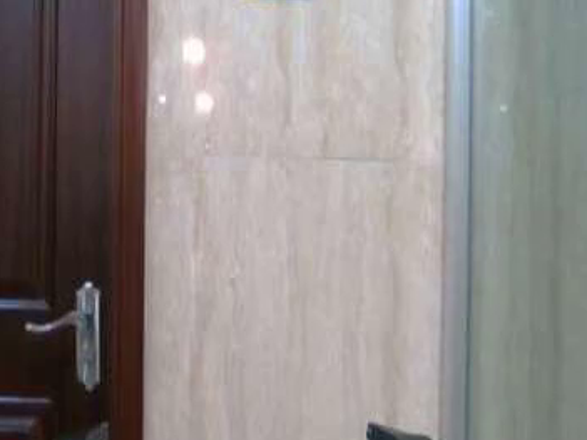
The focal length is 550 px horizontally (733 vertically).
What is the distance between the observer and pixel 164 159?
89.9 cm

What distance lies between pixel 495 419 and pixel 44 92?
868 millimetres

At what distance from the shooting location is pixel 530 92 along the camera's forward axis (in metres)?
0.867

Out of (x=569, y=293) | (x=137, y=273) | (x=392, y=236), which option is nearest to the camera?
(x=569, y=293)

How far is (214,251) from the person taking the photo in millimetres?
905

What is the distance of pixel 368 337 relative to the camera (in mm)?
941

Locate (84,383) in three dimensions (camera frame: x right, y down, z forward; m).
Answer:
(-0.384, 0.224, 0.943)

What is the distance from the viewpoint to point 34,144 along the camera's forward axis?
37.52 inches

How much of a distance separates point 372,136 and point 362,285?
0.190m

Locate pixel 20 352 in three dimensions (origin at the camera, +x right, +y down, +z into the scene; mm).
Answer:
(-505, 182, 936)

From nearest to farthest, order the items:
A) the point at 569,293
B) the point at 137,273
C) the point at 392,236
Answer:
1. the point at 569,293
2. the point at 137,273
3. the point at 392,236

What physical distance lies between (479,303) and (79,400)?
0.703m

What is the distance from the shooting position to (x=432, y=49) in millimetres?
981

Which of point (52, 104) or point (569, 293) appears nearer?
point (569, 293)

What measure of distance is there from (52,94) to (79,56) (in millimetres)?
73

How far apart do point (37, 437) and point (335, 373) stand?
1.806ft

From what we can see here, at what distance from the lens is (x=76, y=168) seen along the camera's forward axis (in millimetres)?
963

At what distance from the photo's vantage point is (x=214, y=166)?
91.1cm

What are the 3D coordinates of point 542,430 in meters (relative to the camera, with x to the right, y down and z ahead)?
(0.318, 0.205, 0.748)

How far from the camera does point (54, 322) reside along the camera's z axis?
0.947 meters

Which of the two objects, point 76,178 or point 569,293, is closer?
point 569,293

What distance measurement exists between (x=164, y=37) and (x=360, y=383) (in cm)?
54.9

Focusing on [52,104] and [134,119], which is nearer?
[134,119]
